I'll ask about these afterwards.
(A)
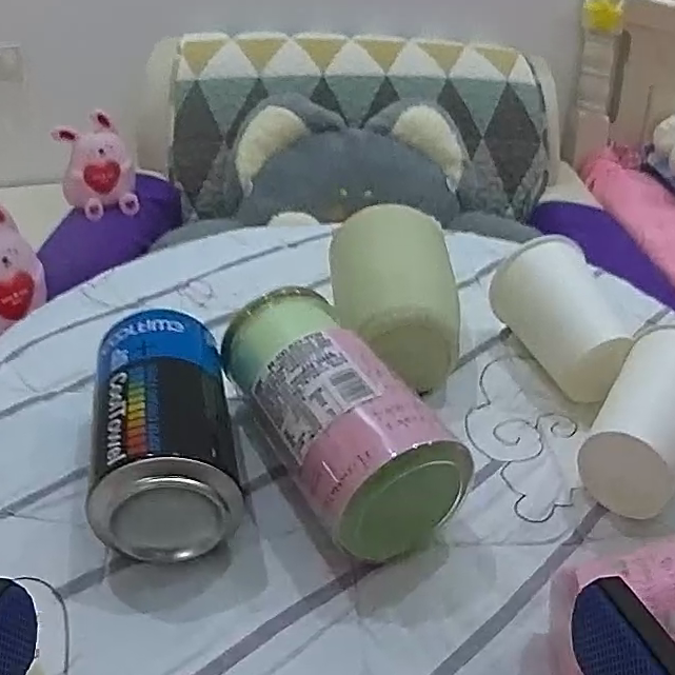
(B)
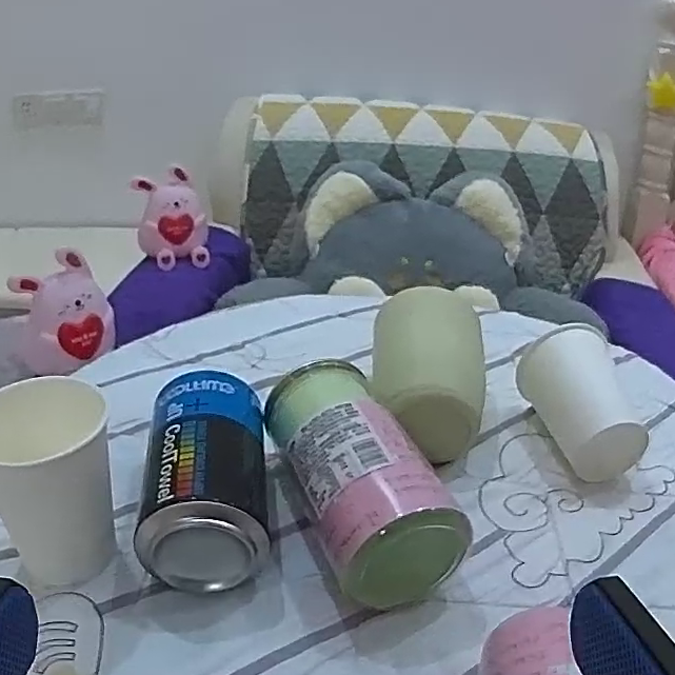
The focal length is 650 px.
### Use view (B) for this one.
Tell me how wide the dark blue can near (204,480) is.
6.0 centimeters.

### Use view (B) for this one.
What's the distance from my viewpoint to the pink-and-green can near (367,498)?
28.8 centimeters.

